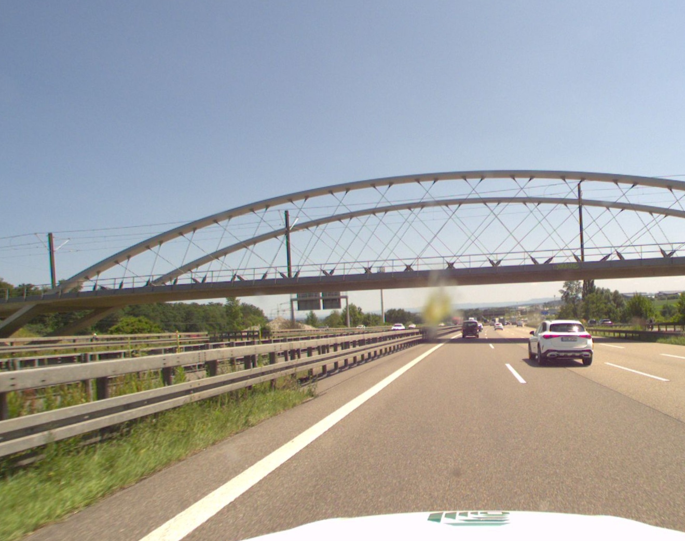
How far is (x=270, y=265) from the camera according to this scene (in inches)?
1963

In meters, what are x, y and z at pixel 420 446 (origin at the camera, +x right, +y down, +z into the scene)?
(0.96, 2.13, 5.97)

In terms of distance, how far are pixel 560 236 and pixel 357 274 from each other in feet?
57.6

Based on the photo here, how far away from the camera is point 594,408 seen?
7817mm

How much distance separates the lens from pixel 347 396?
1084 centimetres

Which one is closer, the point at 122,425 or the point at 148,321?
the point at 122,425

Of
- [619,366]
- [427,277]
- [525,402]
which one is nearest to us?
[525,402]

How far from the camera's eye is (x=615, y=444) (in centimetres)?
535

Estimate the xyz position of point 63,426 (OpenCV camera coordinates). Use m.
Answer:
(-2.72, 1.59, 5.78)

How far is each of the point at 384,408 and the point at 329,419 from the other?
1.35 meters

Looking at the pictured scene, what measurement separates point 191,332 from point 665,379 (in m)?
39.9

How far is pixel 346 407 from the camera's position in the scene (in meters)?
9.35

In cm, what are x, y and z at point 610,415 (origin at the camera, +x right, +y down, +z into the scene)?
(429, 228, 721)

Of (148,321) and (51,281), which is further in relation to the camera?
(51,281)

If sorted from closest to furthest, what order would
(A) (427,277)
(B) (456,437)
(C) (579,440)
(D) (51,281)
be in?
(C) (579,440)
(B) (456,437)
(A) (427,277)
(D) (51,281)

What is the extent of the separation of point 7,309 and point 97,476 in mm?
66305

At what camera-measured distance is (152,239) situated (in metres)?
55.1

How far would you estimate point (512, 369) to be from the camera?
15.3m

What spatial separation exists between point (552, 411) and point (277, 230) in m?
54.0

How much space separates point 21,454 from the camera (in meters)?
5.49

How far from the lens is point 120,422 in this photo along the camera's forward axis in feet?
21.6

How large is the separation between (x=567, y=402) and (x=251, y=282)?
42.5m

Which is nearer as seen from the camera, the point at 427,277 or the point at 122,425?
the point at 122,425
